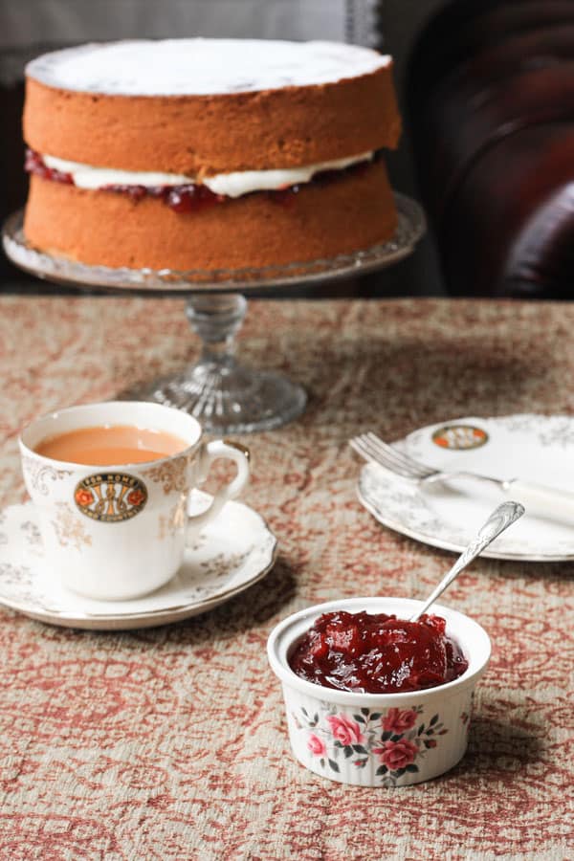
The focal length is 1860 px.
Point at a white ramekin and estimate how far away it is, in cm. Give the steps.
Position in the image: (378, 717)
Endpoints: (286, 705), (470, 709)
Size in the image = √((470 - 286)² + (709 - 705)²) = 184 px
Real size ≈ 7.3 cm
Distance from the camera = focal length × real size / size in the image = 1860 × 7.3 / 184 = 73.8 cm
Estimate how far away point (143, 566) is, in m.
0.835
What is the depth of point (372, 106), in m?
1.036
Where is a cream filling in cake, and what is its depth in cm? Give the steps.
Position in the image: (214, 184)
Endpoints: (48, 166), (369, 161)
Size in the image = √((369 - 48)² + (166 - 161)²) = 321 px
Real size ≈ 17.5 cm
Distance from the camera = focal length × real size / size in the image = 1860 × 17.5 / 321 = 101.4 cm
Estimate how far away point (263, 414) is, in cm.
107.4
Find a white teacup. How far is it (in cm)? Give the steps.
Position in the image: (122, 500)
Endpoints: (44, 546), (233, 443)
Size in the image = √((233 - 44)² + (546 - 443)²) = 215 px
Real size ≈ 9.7 cm
Distance from the camera = focal length × real size / size in the image = 1860 × 9.7 / 215 = 83.9 cm
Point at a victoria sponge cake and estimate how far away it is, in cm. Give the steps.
Position in the image: (208, 153)
Endpoints: (27, 156), (397, 142)
Size in the image = √((397 - 27)² + (156 - 142)²) = 370 px
Real size ≈ 20.3 cm
Distance from the camera = focal length × real size / size in the image = 1860 × 20.3 / 370 = 102.0 cm
